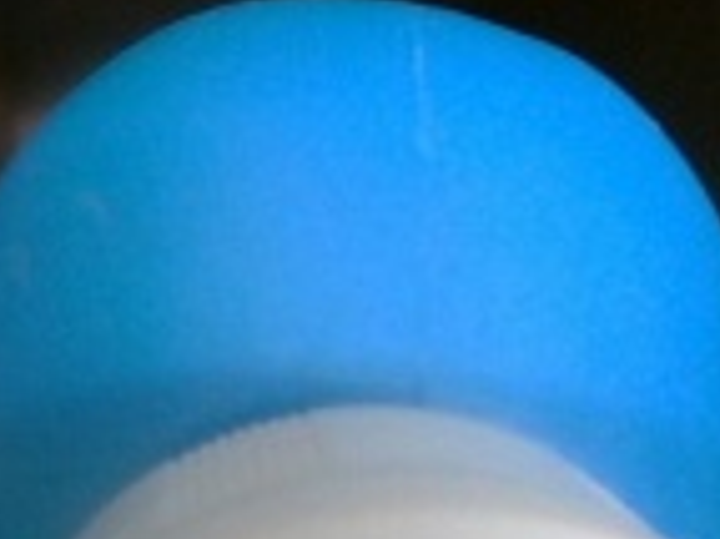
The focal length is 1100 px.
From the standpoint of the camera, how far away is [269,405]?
7.1cm

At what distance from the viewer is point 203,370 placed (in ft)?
0.23

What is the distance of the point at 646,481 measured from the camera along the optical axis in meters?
0.08

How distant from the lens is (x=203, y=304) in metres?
0.07

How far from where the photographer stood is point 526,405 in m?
0.08

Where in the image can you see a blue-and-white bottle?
(334, 481)
